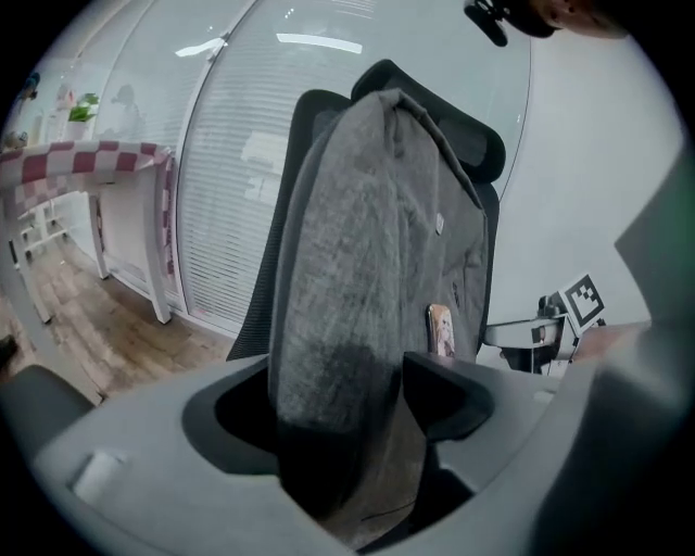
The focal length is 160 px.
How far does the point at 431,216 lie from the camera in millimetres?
156

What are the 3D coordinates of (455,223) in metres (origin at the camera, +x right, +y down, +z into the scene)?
(0.140, -0.070, 0.187)

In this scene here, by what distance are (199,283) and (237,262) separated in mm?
263

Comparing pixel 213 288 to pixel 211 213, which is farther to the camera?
pixel 213 288

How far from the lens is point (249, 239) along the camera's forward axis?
487 millimetres

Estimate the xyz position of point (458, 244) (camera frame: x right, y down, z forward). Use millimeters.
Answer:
(148, -43, 194)

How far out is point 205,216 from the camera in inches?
17.34

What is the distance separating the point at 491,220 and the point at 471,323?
267mm

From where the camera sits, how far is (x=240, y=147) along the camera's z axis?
35.6 centimetres

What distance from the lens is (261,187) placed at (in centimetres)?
41.7

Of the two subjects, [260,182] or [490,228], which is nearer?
[490,228]

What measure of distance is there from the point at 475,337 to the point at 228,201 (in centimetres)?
71.1

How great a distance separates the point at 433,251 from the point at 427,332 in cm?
8.4

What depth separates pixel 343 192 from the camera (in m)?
0.084

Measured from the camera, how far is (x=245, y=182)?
40.7cm

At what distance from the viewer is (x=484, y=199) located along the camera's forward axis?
0.305 m

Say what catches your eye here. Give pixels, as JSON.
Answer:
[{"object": "fabric", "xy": [363, 272]}]

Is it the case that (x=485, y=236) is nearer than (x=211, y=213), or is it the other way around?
(x=485, y=236)
